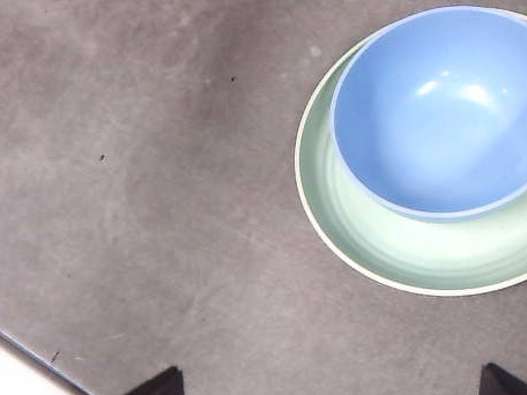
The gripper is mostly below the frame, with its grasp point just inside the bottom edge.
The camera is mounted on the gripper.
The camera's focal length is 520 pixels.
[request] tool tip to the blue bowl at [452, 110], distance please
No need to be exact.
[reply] Roughly 29 cm
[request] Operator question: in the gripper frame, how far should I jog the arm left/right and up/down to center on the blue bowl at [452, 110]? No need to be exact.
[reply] Right by 8 cm, then up by 4 cm
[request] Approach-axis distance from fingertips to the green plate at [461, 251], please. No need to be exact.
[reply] Roughly 20 cm
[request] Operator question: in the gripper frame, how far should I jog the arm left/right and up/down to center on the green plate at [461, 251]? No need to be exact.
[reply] Right by 8 cm, then down by 4 cm
